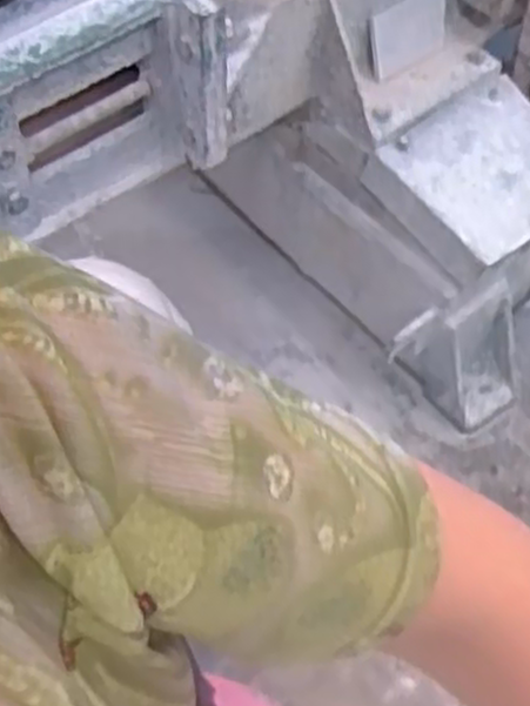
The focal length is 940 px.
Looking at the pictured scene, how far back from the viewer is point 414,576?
11.74 inches

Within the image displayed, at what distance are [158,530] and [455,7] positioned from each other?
4.409ft

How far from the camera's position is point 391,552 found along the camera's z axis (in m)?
0.289

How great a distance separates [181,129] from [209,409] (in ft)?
2.937

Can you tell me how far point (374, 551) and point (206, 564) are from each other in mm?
58

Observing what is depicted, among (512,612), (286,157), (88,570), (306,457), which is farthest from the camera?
(286,157)

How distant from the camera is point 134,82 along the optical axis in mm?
1035

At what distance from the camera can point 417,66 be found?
4.498ft

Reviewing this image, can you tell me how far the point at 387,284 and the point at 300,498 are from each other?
1.176 meters

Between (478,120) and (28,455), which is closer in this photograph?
(28,455)

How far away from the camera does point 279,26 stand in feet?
3.842

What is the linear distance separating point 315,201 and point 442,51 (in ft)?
0.962

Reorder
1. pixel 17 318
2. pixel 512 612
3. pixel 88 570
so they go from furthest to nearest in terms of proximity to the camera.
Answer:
pixel 512 612 → pixel 88 570 → pixel 17 318

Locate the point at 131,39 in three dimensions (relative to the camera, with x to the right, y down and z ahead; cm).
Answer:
(-14.1, -33.1, 95.7)

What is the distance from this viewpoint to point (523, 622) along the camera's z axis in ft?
1.042

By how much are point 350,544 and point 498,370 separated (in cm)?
134.2

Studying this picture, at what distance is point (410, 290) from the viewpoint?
138.4 centimetres

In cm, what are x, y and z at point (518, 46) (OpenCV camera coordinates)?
(39.2, -47.4, 145.0)

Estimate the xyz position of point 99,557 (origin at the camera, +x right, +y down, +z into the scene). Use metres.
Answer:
(-0.039, 0.047, 0.221)

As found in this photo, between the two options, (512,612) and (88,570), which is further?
(512,612)

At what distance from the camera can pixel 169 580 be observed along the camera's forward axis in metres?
0.246

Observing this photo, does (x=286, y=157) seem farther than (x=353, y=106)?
Yes

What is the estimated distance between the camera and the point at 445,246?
4.287 feet
